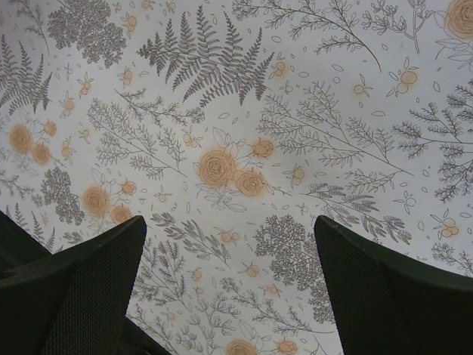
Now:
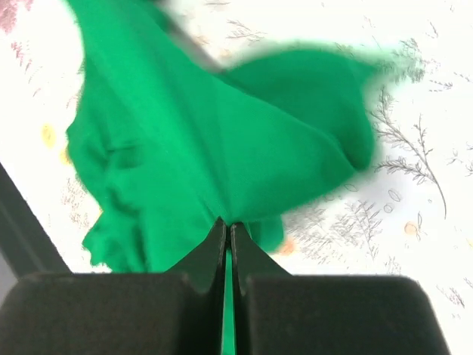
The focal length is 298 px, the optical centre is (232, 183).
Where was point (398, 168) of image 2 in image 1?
[333, 44]
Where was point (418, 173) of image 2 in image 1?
[349, 42]
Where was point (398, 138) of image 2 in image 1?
[325, 22]
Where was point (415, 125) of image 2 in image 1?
[334, 7]
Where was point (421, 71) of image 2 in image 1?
out of view
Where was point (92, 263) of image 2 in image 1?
hidden
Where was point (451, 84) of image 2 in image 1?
out of view
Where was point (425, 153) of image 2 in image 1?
[349, 25]
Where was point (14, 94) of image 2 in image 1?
out of view
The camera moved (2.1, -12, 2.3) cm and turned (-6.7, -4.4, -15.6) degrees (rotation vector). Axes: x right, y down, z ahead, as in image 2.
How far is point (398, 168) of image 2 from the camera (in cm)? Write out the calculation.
Same point in image 1: (333, 44)
Lens distortion: small
Corrected for the turn = (333, 44) rotated by (6.7, 4.4, 15.6) degrees = (408, 33)
Shift in y = 33 - 168 = -135 px
Pixels from centre = 33 - 183 = -150 px
Depth = (focal length * move down - pixels from centre * move ahead) / shift = (298 * (-12) - (-150) * 2.3) / (-135) = (-3576 - (-345)) / (-135) = -3231 / (-135) = 23.9 cm
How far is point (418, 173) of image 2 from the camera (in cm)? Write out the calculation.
Same point in image 1: (349, 42)
Lens distortion: small
Corrected for the turn = (349, 42) rotated by (6.7, 4.4, 15.6) degrees = (427, 35)
Shift in y = 35 - 173 = -138 px
Pixels from centre = 35 - 183 = -148 px
Depth = (focal length * move down - pixels from centre * move ahead) / shift = (298 * (-12) - (-148) * 2.3) / (-138) = (-3576 - (-340.4)) / (-138) = -3235.6 / (-138) = 23.4 cm
